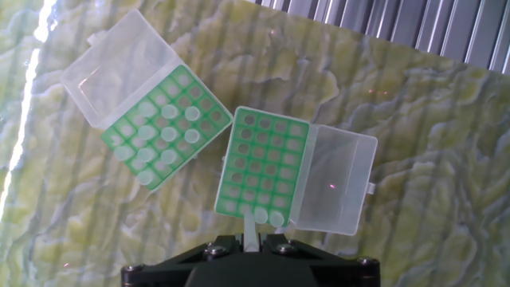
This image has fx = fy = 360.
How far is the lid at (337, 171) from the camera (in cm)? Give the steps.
Physical size: about 14.0 cm
Edges: (324, 230), (347, 132)
Apparent size = sqrt((347 - 324)^2 + (230 - 132)^2) = 101 px
Depth = focal length * physical size / apparent size = 360 * 14.0 / 101 = 49.9 cm
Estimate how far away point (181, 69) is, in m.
0.397
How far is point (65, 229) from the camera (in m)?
0.536
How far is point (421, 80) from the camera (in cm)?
54.2
